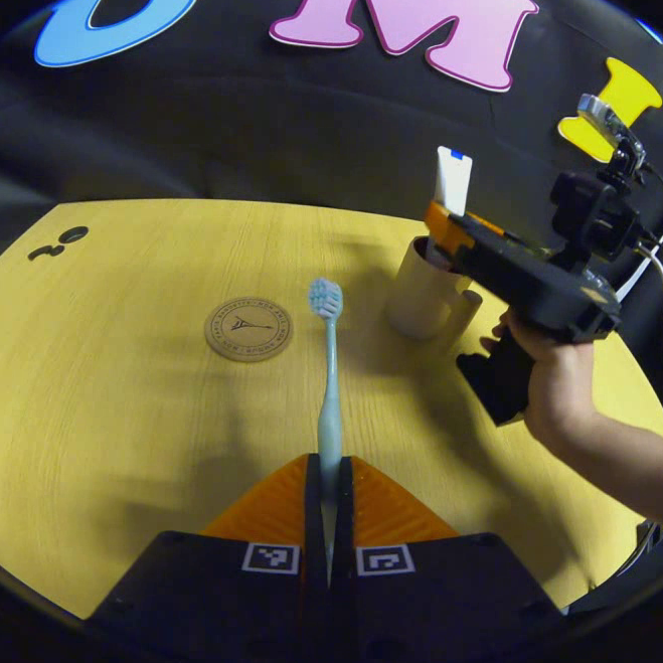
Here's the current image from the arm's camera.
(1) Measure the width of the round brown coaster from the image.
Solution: 86 millimeters.
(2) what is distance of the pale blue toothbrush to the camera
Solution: 156 millimeters.
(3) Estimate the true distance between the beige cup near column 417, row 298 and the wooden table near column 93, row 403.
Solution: 326 millimeters.
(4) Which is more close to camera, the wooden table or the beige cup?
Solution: The wooden table.
